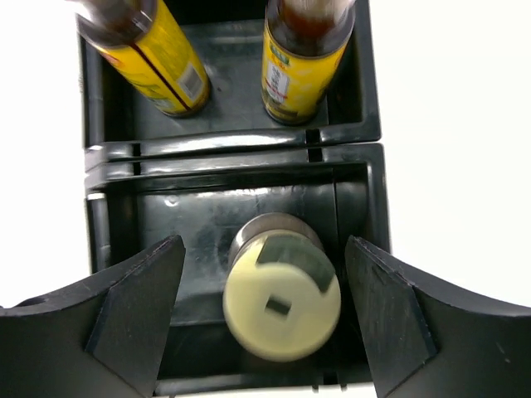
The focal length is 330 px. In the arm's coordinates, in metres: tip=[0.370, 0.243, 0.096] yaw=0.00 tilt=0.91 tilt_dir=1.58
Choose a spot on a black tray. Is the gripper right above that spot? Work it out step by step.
Black tray: at (365, 108)
Spot straight below the gripper: (262, 243)
Error right in the picture ≈ 0.051 m
Error up in the picture ≈ 0.065 m
Picture right, in the arm's axes = (cos(yaw), sin(yaw)) = (cos(0.00), sin(0.00)) = (1.000, 0.000)
Picture up, in the arm's axes = (-sin(yaw), cos(yaw)) = (0.000, 1.000)
Move = error right × picture right + error up × picture up = 0.051 × (1.000, 0.000) + 0.065 × (0.000, 1.000) = (0.051, 0.065) m
Goal = tip + move = (0.370, 0.243) + (0.051, 0.065) = (0.421, 0.308) m
Length of the move = √(0.051² + 0.065²) = 0.083 m
Lined up (within 0.02 m)? 0.083 ≥ 0.02, so no
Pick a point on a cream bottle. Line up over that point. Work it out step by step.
Cream bottle: at (282, 303)
Spot straight below the gripper: (262, 243)
Error right in the picture ≈ 0.008 m
Error up in the picture ≈ -0.022 m
Picture right, in the arm's axes = (cos(yaw), sin(yaw)) = (cos(0.00), sin(0.00)) = (1.000, 0.000)
Picture up, in the arm's axes = (-sin(yaw), cos(yaw)) = (0.000, 1.000)
Move = error right × picture right + error up × picture up = 0.008 × (1.000, 0.000) + (-0.022) × (0.000, 1.000) = (0.008, -0.022) m
Goal = tip + move = (0.370, 0.243) + (0.008, -0.022) = (0.378, 0.221) m
Length of the move = √(0.008² + (-0.022)²) = 0.023 m
Lined up before moving (within 0.02 m)? 0.023 ≥ 0.02, so no
